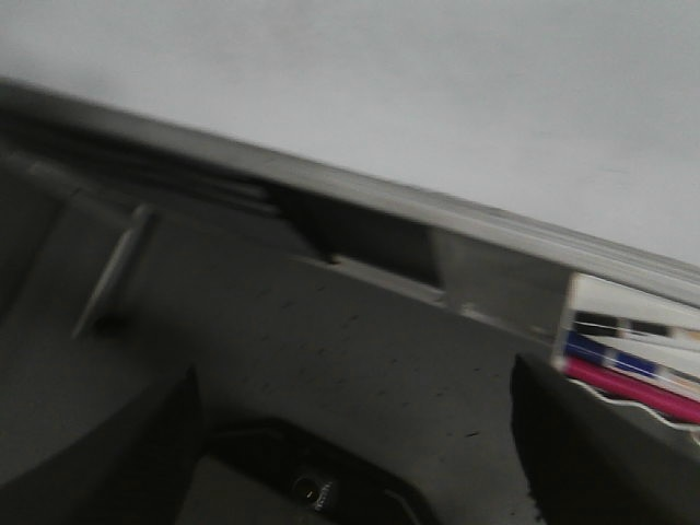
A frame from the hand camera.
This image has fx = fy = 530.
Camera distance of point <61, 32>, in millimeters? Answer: 333 mm.
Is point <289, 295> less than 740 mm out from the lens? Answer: No
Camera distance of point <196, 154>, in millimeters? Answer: That's 339 mm.
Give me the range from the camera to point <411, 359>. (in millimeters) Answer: It's 1088 mm away.
